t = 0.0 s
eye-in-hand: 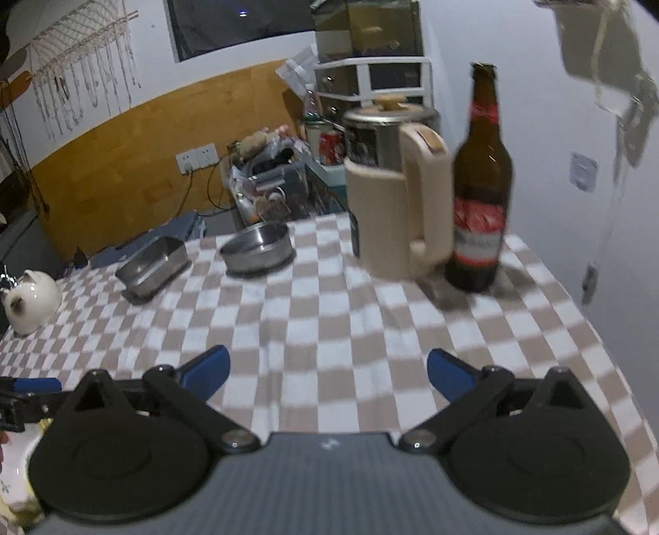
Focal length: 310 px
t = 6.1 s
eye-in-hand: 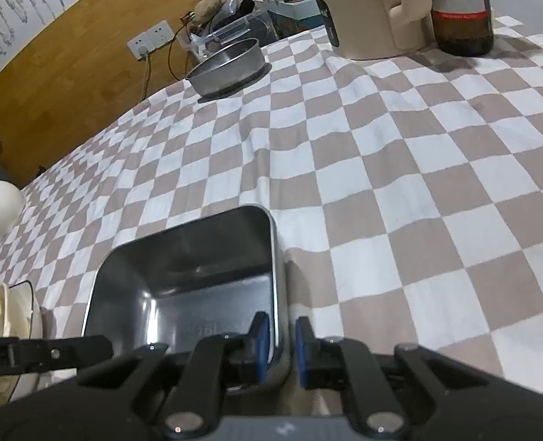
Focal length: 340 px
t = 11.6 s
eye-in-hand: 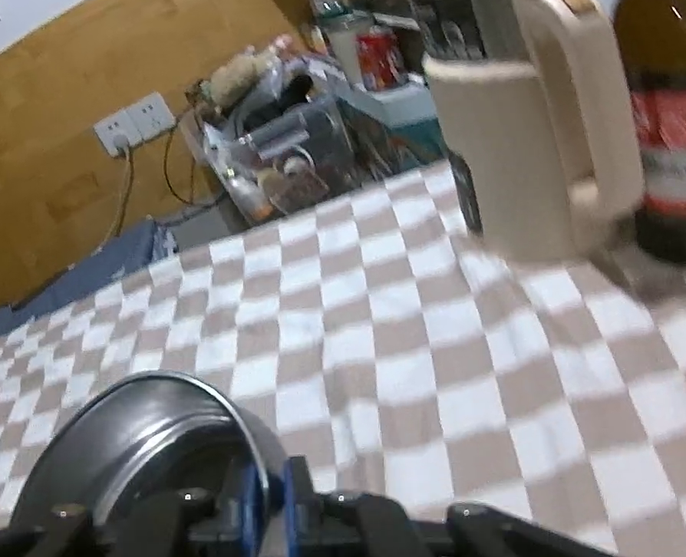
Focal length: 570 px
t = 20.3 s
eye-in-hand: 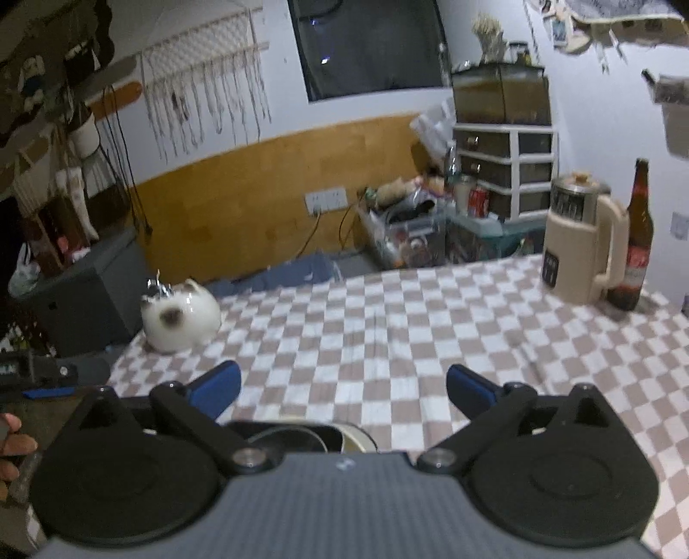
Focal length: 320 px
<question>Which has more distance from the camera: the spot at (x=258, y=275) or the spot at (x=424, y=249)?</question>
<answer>spot at (x=258, y=275)</answer>
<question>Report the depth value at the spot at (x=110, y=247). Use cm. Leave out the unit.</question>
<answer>100.8</answer>
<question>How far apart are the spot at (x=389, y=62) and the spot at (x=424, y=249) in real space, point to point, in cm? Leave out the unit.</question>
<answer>81.4</answer>
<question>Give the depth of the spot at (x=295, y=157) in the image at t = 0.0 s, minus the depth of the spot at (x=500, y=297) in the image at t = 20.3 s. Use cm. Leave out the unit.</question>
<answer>37.9</answer>
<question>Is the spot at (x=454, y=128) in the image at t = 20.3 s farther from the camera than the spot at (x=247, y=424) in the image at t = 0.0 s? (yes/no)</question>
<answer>Yes</answer>
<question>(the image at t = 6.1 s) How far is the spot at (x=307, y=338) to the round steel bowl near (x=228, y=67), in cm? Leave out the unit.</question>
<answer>40.3</answer>
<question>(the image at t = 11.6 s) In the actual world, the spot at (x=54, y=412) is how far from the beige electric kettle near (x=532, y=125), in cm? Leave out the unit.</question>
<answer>46.5</answer>
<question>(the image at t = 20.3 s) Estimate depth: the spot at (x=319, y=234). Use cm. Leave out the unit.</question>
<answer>132.3</answer>
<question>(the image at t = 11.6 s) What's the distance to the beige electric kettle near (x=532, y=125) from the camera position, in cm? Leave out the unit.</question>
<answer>34.4</answer>
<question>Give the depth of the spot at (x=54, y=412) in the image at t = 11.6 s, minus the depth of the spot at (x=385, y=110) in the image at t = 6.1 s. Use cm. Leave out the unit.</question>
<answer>19.2</answer>
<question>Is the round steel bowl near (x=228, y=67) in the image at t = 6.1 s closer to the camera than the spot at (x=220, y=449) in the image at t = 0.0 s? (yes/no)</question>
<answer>No</answer>
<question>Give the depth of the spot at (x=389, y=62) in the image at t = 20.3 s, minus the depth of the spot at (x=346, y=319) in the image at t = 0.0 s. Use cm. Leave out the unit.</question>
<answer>69.9</answer>
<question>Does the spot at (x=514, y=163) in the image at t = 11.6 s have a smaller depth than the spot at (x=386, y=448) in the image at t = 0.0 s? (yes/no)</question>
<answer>No</answer>
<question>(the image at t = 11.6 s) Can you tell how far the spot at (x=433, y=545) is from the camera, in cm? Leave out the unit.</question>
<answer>8.3</answer>
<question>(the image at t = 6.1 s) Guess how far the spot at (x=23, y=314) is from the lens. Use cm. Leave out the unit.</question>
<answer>24.9</answer>
